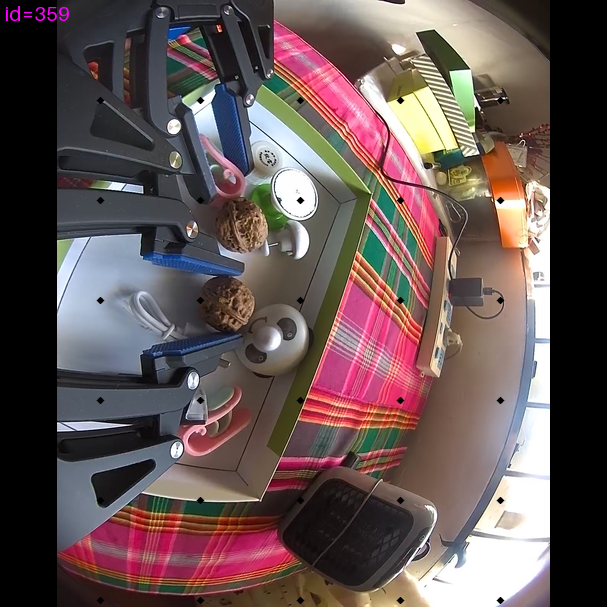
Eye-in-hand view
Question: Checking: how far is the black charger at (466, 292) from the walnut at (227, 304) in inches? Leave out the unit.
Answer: 15.2

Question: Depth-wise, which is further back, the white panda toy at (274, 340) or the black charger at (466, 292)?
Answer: black charger

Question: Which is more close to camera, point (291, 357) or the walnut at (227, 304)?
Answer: walnut at (227, 304)

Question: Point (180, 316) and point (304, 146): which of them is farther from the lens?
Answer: point (304, 146)

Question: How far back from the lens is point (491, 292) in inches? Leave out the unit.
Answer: 11.8

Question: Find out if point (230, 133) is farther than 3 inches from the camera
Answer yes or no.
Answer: yes

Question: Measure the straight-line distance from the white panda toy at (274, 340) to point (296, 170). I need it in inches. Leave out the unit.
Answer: 4.0

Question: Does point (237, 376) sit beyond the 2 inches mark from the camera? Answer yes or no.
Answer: yes

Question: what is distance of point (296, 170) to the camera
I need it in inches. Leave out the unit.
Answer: 4.9

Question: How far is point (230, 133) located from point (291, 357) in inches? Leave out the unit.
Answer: 5.2

